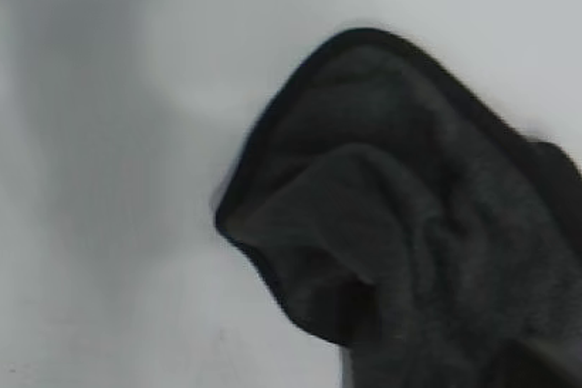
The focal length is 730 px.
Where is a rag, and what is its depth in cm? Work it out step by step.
Position in the image: (433, 255)
Edges: (314, 335), (577, 170)
Apparent span = √((577 − 314)² + (335 − 170)²) = 310 px
Physical span ≈ 11.6 cm
Distance from the camera = focal length × physical span ÷ apparent span = 730 × 11.6 ÷ 310 = 27.3 cm
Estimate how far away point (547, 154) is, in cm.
26.8
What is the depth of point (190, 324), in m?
0.310
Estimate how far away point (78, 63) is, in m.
0.320
